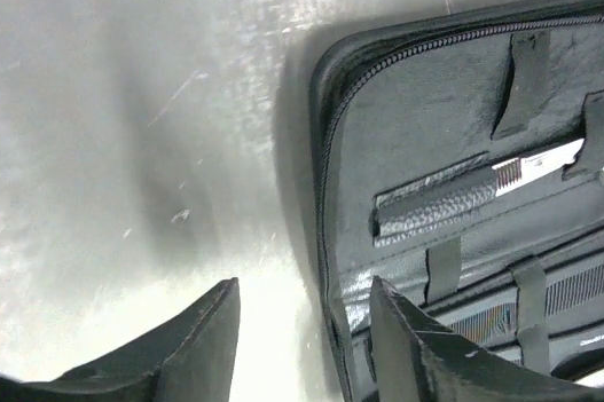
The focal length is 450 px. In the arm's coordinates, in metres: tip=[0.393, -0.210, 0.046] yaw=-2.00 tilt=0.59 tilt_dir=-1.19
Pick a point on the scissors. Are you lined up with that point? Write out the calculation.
Scissors: pixel (515, 172)
Where the gripper would land: (274, 254)
Gap right in the picture ≈ 0.105 m
Gap up in the picture ≈ 0.022 m
Picture right, in the arm's axes = (cos(yaw), sin(yaw)) = (cos(-2.00), sin(-2.00)) = (-0.416, -0.909)
Picture up, in the arm's axes = (-sin(yaw), cos(yaw)) = (0.909, -0.416)
Move = gap right × picture right + gap up × picture up = 0.105 × (-0.416, -0.909) + 0.022 × (0.909, -0.416) = (-0.024, -0.105) m
Target = tip + move = (0.393, -0.210) + (-0.024, -0.105) = (0.369, -0.315) m
Distance to move = √((-0.024)² + (-0.105)²) = 0.108 m
Lined up (within 0.02 m)? 0.108 ≥ 0.02, so no
